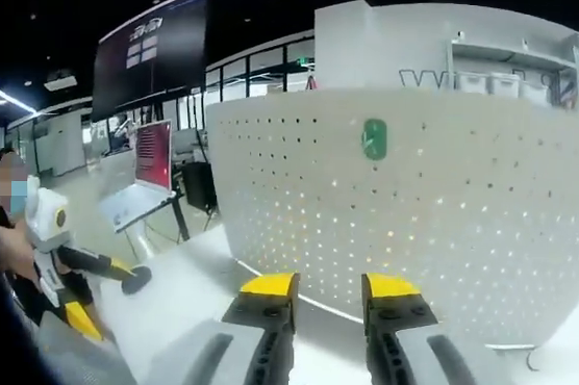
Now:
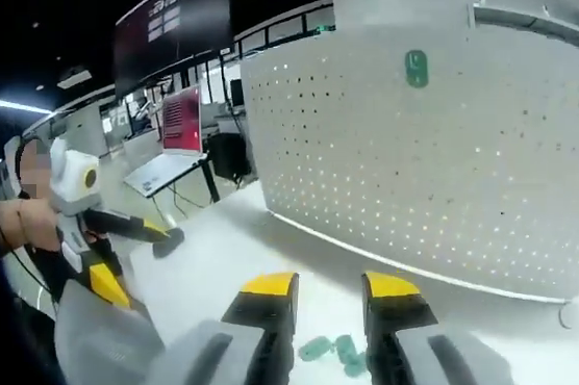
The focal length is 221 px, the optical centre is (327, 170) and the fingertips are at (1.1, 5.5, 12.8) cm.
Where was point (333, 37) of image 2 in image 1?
[300, 96]
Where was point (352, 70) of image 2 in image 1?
[315, 130]
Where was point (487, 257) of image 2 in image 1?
[452, 306]
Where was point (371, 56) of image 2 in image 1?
[330, 121]
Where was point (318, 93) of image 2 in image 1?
[282, 146]
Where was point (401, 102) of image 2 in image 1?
[362, 162]
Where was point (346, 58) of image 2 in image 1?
[310, 118]
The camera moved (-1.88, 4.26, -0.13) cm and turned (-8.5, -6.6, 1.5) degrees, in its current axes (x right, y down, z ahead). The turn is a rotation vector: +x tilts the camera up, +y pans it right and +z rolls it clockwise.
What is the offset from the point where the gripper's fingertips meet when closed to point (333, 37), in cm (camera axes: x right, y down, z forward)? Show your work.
Same point in image 1: (300, 96)
Lens distortion: too large to triangulate
Depth by eye ≈ 25.8 cm
Right of the camera ≈ 0.9 cm
Down from the camera ≈ -17.8 cm
Offset = (right, down, depth) - fingertips = (0.9, -17.8, 25.8) - (1.1, 5.5, 12.8) = (-0.2, -23.3, 13.0) cm
Between the fingers? no
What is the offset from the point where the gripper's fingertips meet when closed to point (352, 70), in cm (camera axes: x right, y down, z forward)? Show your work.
Same point in image 1: (315, 130)
Lens distortion: too large to triangulate
Depth by eye ≈ 26.4 cm
Right of the camera ≈ 3.3 cm
Down from the camera ≈ -13.0 cm
Offset = (right, down, depth) - fingertips = (3.3, -13.0, 26.4) - (1.1, 5.5, 12.8) = (2.2, -18.5, 13.6) cm
Between the fingers? no
